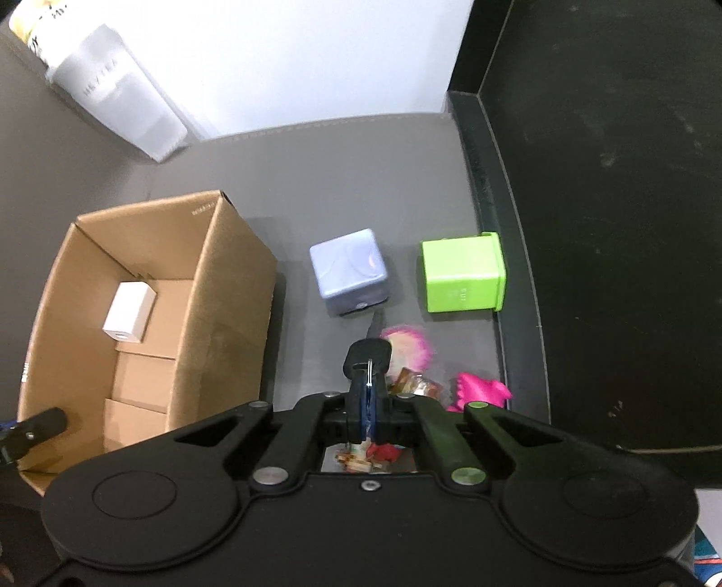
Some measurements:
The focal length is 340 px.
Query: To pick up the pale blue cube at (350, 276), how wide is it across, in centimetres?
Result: Just about 4.2 cm.
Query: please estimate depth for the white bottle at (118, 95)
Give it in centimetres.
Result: Estimated at 20.0 cm.
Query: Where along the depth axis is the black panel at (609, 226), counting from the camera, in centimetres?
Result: That's 14.7 cm.
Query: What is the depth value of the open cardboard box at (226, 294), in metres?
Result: Depth: 0.158 m.
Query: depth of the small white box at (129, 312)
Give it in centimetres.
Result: About 20.5 cm.
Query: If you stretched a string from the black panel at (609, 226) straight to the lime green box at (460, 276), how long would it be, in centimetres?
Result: Close to 9.5 cm.
